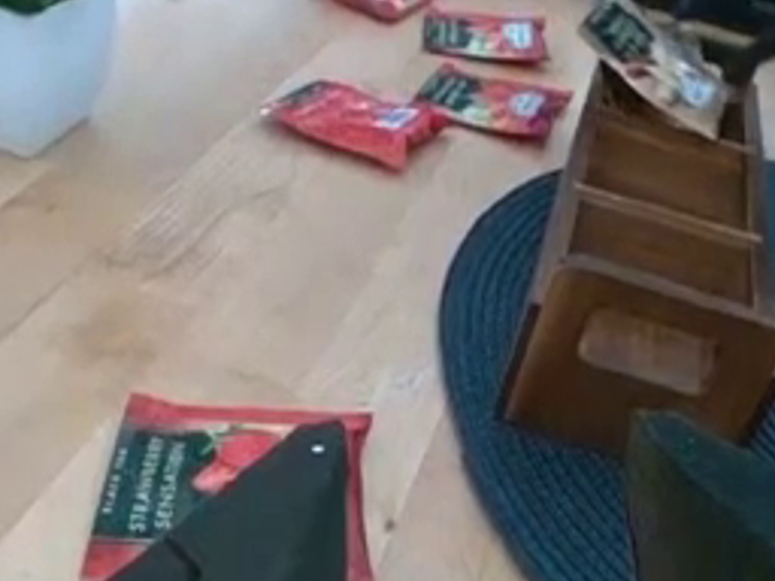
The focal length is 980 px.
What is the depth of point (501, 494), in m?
0.300
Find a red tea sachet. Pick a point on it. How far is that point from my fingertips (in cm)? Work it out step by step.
Where the fingertips would meet: at (480, 440), depth ≈ 11.0 cm
Red tea sachet: at (507, 107), depth ≈ 51.9 cm
Ahead = object depth - fingertip depth = 51.9 - 11.0 = 40.9 cm
Right of the fingertips ≈ 5.2 cm
Down from the fingertips ≈ -10.5 cm
Total distance = sqrt(ahead^2 + right^2 + down^2) = sqrt(40.9^2 + 5.2^2 + (-10.5)^2) = 42.5 cm
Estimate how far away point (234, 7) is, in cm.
57.8
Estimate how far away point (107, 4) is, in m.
0.407
